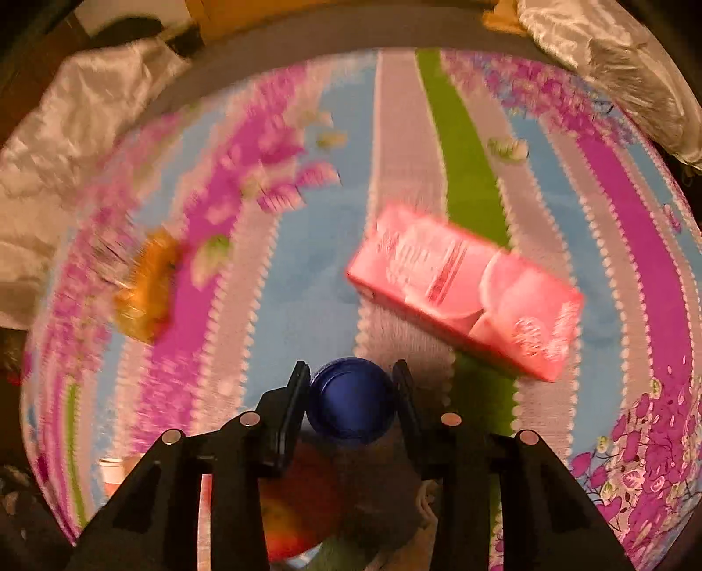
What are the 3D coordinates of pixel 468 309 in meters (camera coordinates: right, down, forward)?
(0.062, 0.005, 0.132)

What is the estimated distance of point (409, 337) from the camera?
0.167 m

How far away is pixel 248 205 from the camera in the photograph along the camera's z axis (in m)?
0.230

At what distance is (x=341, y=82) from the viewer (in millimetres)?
291

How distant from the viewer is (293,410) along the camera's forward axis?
0.293ft

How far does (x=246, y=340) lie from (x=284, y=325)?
0.103ft

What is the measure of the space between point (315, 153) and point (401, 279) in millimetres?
176

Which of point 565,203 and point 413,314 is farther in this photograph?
point 565,203

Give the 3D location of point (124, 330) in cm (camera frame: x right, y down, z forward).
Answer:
(-19.6, 2.6, 17.3)

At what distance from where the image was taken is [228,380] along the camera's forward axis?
17.7cm

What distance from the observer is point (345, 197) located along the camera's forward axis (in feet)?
0.697

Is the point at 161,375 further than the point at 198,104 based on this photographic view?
No

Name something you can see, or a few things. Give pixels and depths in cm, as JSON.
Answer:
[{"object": "pink carton", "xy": [464, 289], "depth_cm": 13.6}]

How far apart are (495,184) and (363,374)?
190 mm

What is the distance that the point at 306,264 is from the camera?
0.197 m

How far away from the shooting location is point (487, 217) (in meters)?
0.183

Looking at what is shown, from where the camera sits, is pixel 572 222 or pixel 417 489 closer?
pixel 417 489

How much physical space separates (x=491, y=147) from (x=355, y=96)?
18.1 centimetres
